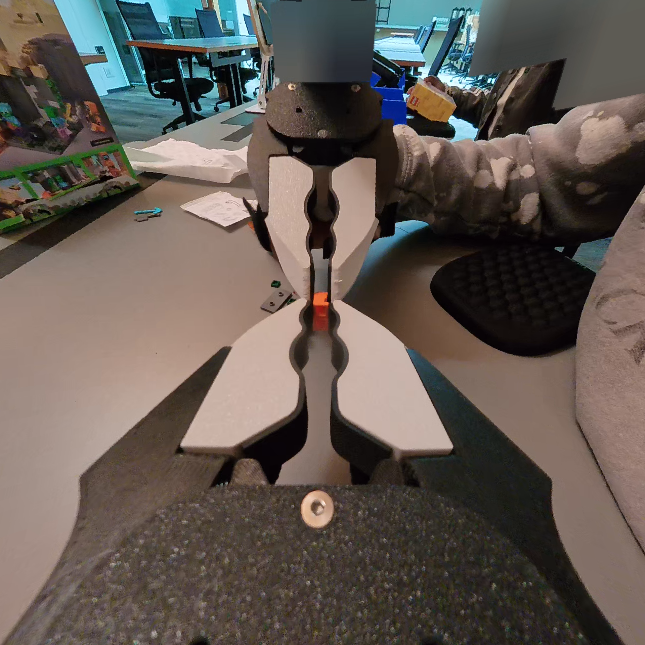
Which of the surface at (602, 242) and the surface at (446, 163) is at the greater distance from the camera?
surface at (602, 242)
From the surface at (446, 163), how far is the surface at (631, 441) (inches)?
10.2
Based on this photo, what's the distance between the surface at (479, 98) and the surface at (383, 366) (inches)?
41.6
